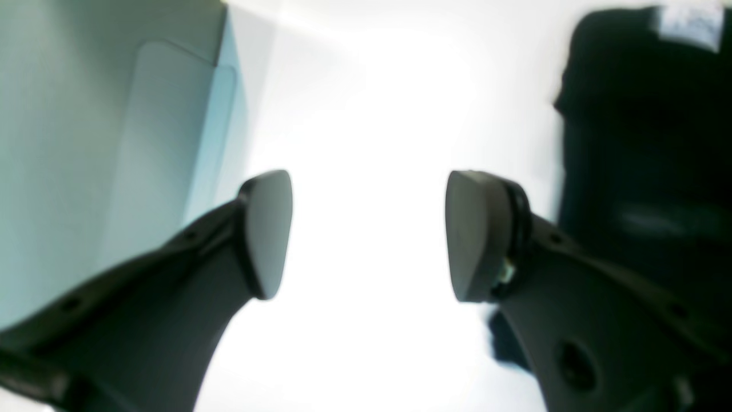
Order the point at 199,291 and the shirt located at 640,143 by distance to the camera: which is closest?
point at 199,291
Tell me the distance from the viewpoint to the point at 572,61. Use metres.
0.211
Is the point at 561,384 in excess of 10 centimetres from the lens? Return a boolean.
False
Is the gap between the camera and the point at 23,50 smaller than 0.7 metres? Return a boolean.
True
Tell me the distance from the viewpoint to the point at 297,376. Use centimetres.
32.5
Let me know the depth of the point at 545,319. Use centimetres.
7.5
